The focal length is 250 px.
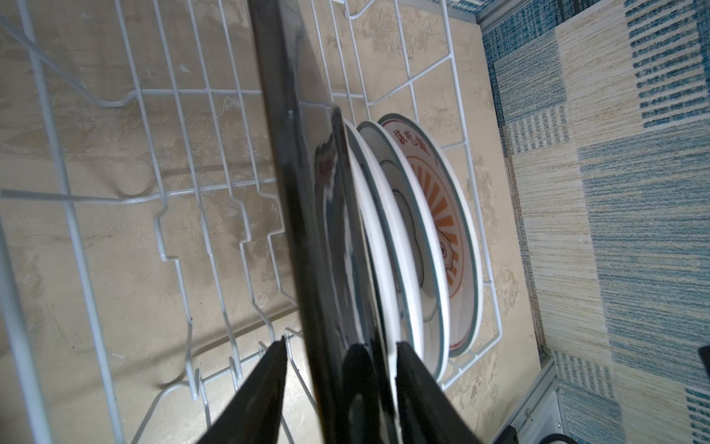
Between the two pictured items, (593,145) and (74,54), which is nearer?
(74,54)

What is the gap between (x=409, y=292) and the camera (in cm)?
11.1

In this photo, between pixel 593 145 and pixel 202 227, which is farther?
pixel 593 145

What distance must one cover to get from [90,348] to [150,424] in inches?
2.98

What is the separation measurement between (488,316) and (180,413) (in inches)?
18.80

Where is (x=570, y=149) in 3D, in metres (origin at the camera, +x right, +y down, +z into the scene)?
(0.444, -0.118, 0.477)

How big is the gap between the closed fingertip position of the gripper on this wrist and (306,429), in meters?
0.245

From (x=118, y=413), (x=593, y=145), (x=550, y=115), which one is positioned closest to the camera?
(x=118, y=413)

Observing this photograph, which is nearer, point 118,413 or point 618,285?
point 118,413

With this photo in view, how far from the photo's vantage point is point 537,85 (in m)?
0.500

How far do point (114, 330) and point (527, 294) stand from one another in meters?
0.681

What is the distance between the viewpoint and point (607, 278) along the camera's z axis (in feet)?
1.544

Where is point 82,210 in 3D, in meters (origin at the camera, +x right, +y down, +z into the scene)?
(-0.200, -0.003, 0.192)

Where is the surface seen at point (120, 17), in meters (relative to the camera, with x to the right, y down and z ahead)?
(-0.185, -0.155, 0.208)

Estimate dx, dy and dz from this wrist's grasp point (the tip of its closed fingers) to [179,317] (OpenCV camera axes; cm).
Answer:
(-14.2, 3.4, 12.5)

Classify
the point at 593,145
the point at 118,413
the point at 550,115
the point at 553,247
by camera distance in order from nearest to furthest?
the point at 118,413
the point at 593,145
the point at 550,115
the point at 553,247

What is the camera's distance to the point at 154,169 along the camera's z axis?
21.6cm

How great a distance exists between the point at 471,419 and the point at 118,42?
0.644 metres

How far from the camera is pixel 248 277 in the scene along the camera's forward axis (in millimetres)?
249

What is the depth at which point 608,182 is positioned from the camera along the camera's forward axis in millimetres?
443

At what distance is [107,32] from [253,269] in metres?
0.226

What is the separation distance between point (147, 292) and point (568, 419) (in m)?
0.883

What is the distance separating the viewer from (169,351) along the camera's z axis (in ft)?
0.701

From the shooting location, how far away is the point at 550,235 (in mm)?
533

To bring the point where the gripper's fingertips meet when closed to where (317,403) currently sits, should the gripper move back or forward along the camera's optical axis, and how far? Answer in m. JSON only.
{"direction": "back", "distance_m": 0.036}

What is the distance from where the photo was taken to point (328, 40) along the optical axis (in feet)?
1.042

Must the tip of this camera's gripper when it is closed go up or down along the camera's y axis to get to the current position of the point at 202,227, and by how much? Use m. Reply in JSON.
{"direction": "up", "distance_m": 0.039}
